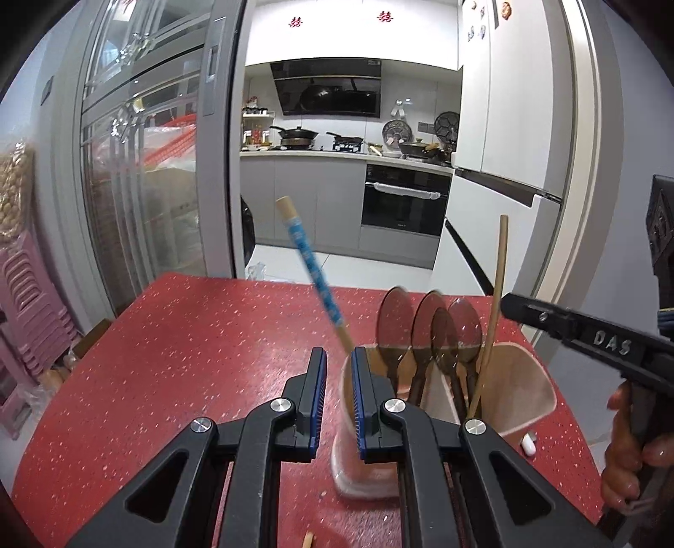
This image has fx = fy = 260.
**Looking at this photo, what's the depth of point (338,479)? Report lengths in cm. Use a full sentence.**
The camera depth at point (338,479) is 18.0 cm.

**Need depth of point (510,105) from the camera. Report lengths in cm. Use a full sentence.**
Seen from the camera, point (510,105) lies at a depth of 47.0 cm.

**which of point (236,186) and point (245,500) does the camera see from farther away
Use a full sentence.**
Between point (236,186) and point (245,500), the object deeper in the scene is point (236,186).

**Please tell me the depth of point (422,424) as seen from the camera. Report lengths in cm. Use a full sentence.**
The camera depth at point (422,424) is 6.8 cm.

